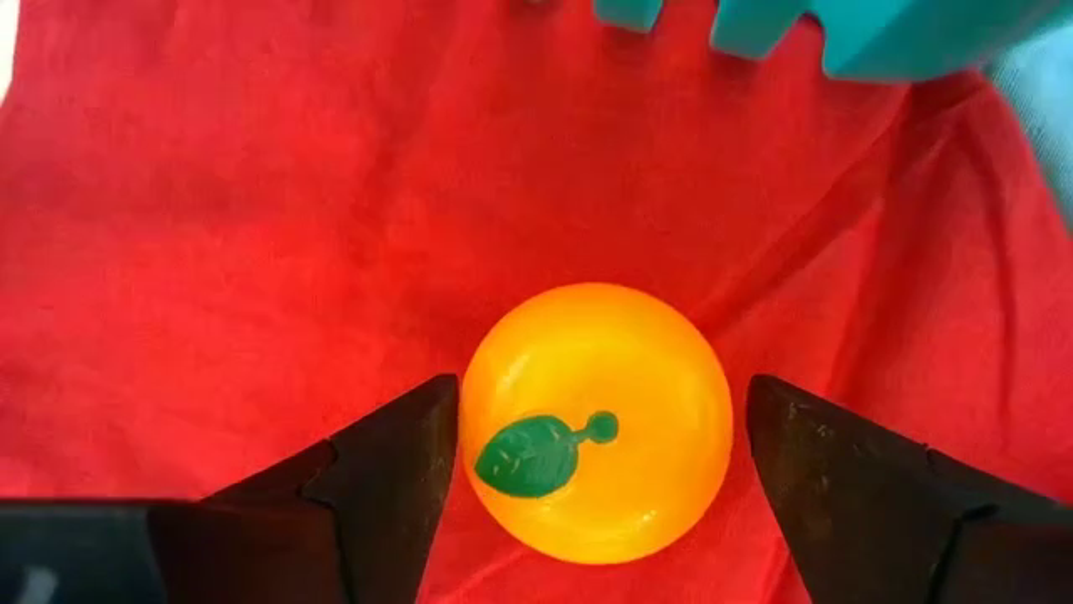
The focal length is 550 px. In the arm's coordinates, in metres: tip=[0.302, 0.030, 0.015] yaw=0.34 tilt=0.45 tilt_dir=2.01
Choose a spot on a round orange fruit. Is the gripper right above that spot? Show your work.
Round orange fruit: at (594, 421)
Spot straight below the gripper: (591, 403)
Gap right in the picture ~ -0.001 m
Gap up in the picture ~ -0.002 m
Picture right, in the arm's axes = (cos(yaw), sin(yaw)) = (cos(0.34), sin(0.34)) = (0.943, 0.333)
Picture up, in the arm's axes = (-sin(yaw), cos(yaw)) = (-0.333, 0.943)
Move = gap right * picture right + gap up * picture up = -0.001 * (0.943, 0.333) + (-0.002) * (-0.333, 0.943) = (0.000, -0.002) m
Target = tip + move = (0.302, 0.030) + (0.000, -0.002) = (0.302, 0.028) m
Distance to move = sqrt(0.000**2 + (-0.002)**2) = 0.002 m
Lined up (within 0.02 m)? 0.002 < 0.02, so yes
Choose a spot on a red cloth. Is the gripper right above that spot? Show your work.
Red cloth: at (311, 175)
Spot straight below the gripper: (591, 403)
Gap right in the picture ~ -0.068 m
Gap up in the picture ~ 0.056 m
Picture right, in the arm's axes = (cos(yaw), sin(yaw)) = (cos(0.34), sin(0.34)) = (0.943, 0.333)
Picture up, in the arm's axes = (-sin(yaw), cos(yaw)) = (-0.333, 0.943)
Move = gap right * picture right + gap up * picture up = -0.068 * (0.943, 0.333) + 0.056 * (-0.333, 0.943) = (-0.083, 0.030) m
Target = tip + move = (0.302, 0.030) + (-0.083, 0.030) = (0.219, 0.060) m
Distance to move = sqrt((-0.083)**2 + 0.030**2) = 0.088 m
Lined up (within 0.02 m)? 0.088 >= 0.02, so no
